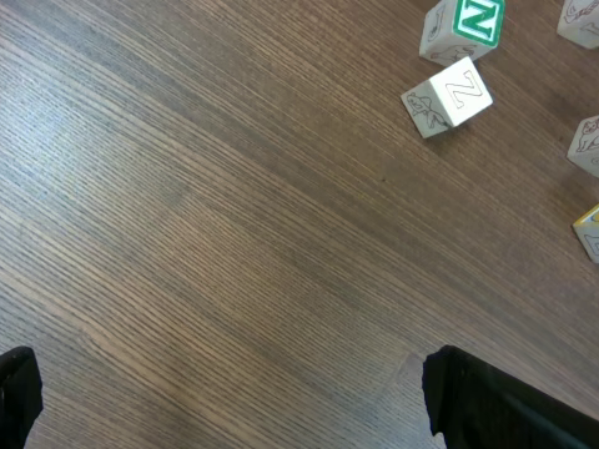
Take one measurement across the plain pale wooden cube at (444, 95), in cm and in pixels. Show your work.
Actual size ≈ 3.0 cm
Edge pixels: (434, 76), (460, 123)
Apparent size = √((460 − 434)² + (123 − 76)²) = 54 px
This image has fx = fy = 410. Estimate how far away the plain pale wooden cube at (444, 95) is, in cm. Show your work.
Distance from the camera = focal length × actual size / apparent size = 410 × 3.0 / 54 = 22.8 cm
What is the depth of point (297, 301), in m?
0.234
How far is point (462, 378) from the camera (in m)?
0.084
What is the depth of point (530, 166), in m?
0.268
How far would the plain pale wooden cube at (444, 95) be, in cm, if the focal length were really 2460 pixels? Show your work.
Distance from the camera = focal length × actual size / apparent size = 2460 × 3.0 / 54 = 136.7 cm
